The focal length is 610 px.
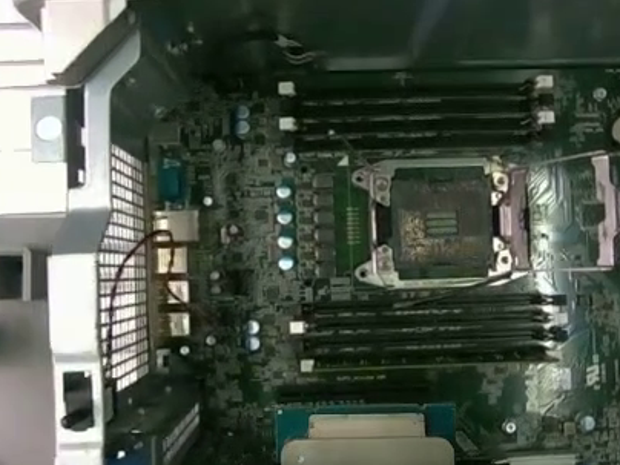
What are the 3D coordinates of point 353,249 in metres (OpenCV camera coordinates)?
(0.026, 0.010, 0.357)

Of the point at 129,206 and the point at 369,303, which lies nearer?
the point at 129,206

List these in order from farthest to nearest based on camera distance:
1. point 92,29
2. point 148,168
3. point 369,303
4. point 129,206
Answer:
point 369,303 → point 148,168 → point 129,206 → point 92,29

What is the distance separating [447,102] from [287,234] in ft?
0.40

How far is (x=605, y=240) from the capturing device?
30.1cm

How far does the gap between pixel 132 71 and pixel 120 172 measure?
0.05 meters

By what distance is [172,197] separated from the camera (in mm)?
353

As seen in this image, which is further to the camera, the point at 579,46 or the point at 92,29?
the point at 579,46

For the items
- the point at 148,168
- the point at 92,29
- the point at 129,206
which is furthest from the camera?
the point at 148,168

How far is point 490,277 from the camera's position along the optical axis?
1.161 ft

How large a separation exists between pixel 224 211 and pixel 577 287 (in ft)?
0.70

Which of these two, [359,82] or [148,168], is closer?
[148,168]

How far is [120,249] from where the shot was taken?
0.28 m

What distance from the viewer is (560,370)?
35.2 centimetres

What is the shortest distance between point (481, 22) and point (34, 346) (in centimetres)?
31.2

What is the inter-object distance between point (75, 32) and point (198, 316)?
0.602 feet

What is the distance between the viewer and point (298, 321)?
33.7cm

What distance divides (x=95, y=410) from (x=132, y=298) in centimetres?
9.4

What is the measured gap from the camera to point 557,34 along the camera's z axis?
12.41 inches

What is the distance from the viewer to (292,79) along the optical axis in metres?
0.36

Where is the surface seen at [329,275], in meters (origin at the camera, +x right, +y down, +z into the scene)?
(0.011, 0.025, 0.354)

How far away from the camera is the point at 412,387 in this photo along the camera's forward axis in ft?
1.15

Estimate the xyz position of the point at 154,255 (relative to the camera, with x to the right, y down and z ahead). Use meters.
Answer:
(-0.084, 0.013, 0.331)
